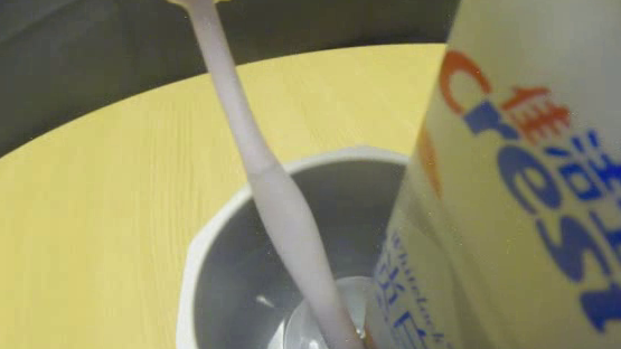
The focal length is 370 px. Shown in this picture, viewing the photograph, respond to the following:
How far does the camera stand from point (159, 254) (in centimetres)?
24.3

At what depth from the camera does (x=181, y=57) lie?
0.500 meters

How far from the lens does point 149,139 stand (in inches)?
13.71

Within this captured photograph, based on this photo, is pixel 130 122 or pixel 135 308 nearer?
pixel 135 308

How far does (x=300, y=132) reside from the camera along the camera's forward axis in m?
0.326

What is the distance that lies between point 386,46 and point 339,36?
0.084 meters

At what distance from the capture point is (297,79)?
0.400 metres

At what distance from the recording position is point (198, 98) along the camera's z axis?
390 mm

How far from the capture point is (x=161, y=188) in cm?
29.3

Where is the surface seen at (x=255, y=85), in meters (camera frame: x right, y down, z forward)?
(-0.063, -0.118, 0.399)

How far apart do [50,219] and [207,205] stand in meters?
0.176

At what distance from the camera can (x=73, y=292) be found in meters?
0.224

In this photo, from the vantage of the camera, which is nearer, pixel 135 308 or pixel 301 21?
pixel 135 308

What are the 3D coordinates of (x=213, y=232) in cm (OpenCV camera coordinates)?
(-2.7, 1.7, 9.5)

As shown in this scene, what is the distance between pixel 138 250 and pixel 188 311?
0.194 metres

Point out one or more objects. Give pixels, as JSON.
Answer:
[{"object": "toothbrush", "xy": [248, 128]}, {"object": "cup", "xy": [266, 330]}]

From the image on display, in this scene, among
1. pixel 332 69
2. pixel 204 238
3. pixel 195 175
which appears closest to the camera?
pixel 204 238

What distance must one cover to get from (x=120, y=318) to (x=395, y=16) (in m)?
0.557
